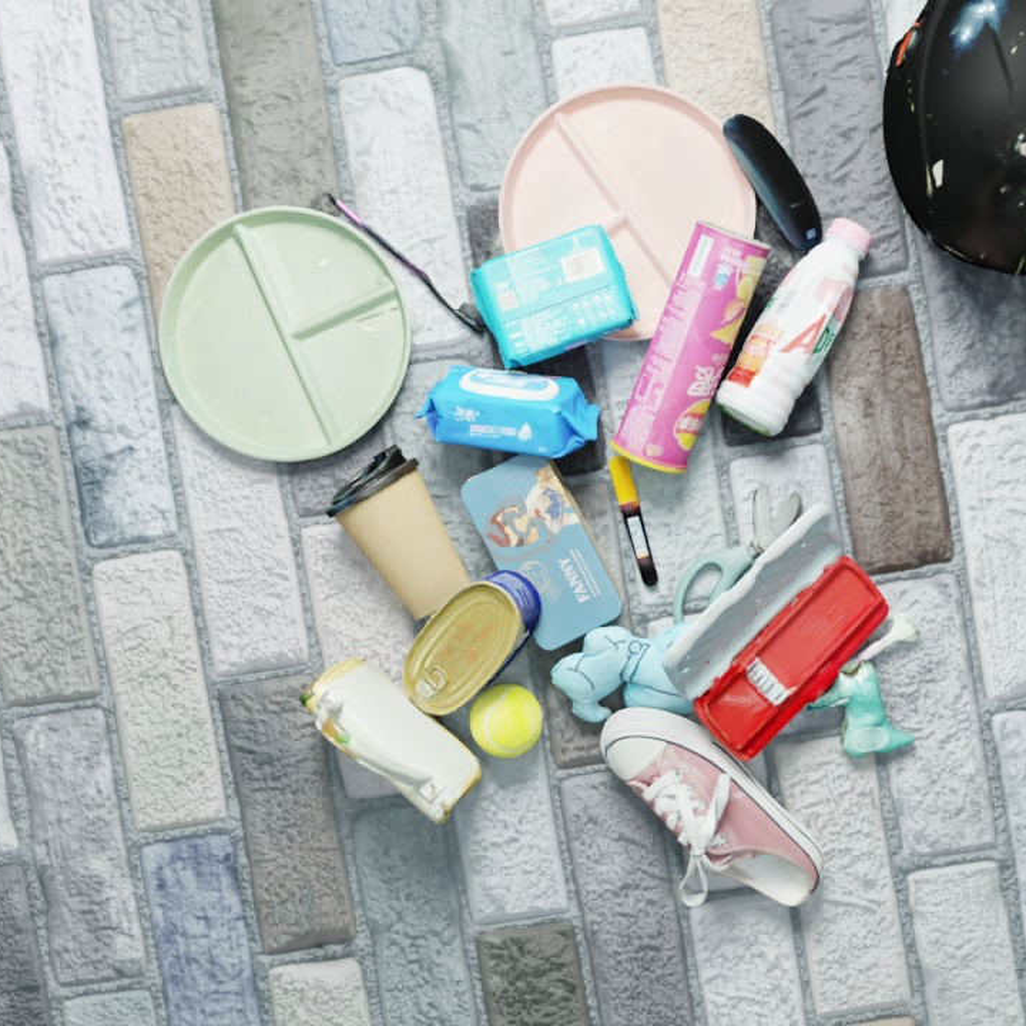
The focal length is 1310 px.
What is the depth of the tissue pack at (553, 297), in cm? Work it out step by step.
Opposite edges: (482, 319), (623, 267)
True size across the line of sight ~ 13.1 cm
Size in the image = sqrt((623 - 482)**2 + (319 - 267)**2) = 150 px
Depth = focal length * true size / size in the image = 1310 * 13.1 / 150 = 114.4 cm
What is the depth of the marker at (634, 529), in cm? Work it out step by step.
Opposite edges: (616, 454), (652, 588)
True size across the line of sight ~ 12.7 cm
Size in the image = sqrt((652 - 616)**2 + (588 - 454)**2) = 139 px
Depth = focal length * true size / size in the image = 1310 * 12.7 / 139 = 119.7 cm
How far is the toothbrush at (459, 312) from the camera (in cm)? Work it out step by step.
Opposite edges: (328, 200), (487, 330)
True size across the line of sight ~ 18.7 cm
Size in the image = sqrt((487 - 328)**2 + (330 - 200)**2) = 205 px
Depth = focal length * true size / size in the image = 1310 * 18.7 / 205 = 119.5 cm
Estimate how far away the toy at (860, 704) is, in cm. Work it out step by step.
Opposite edges: (843, 671), (887, 753)
True size across the line of sight ~ 8.3 cm
Size in the image = sqrt((887 - 843)**2 + (753 - 671)**2) = 93 px
Depth = focal length * true size / size in the image = 1310 * 8.3 / 93 = 116.9 cm
